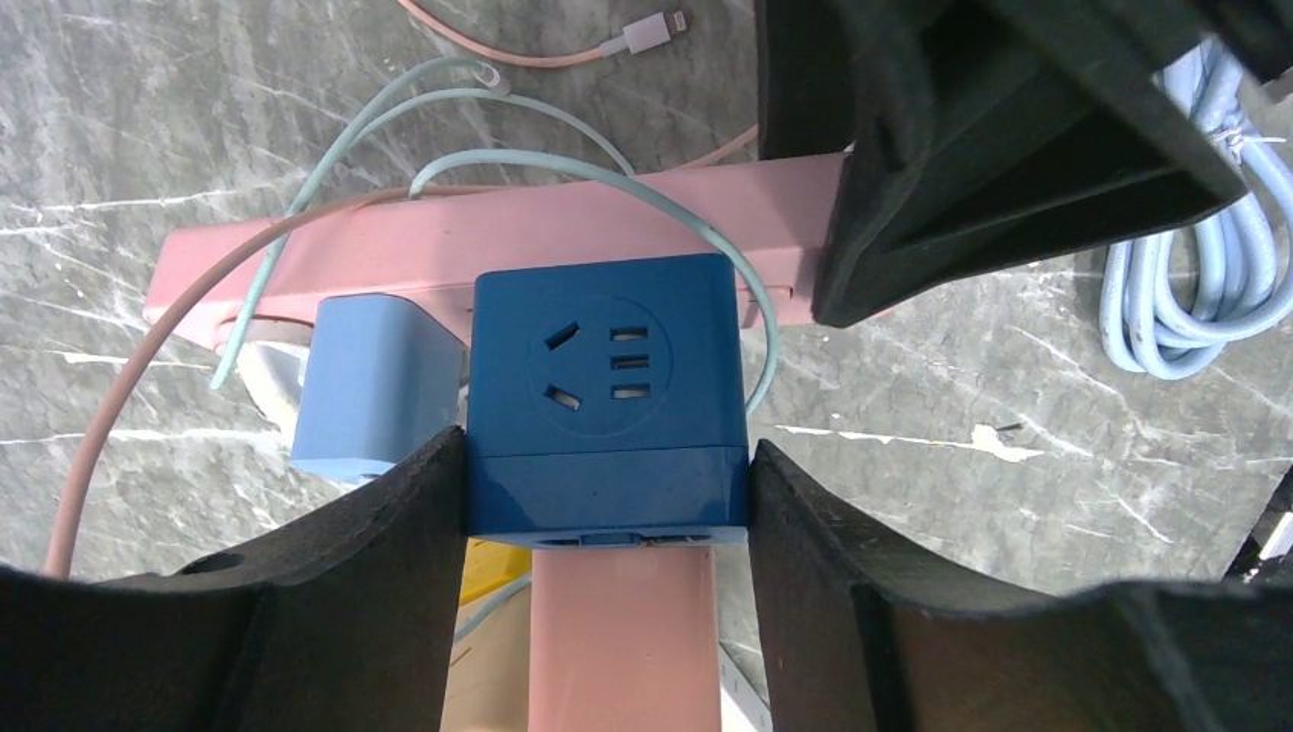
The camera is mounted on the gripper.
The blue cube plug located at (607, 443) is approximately six centimetres in width.
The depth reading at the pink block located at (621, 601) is thirteen centimetres.
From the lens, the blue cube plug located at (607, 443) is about thirteen centimetres away.
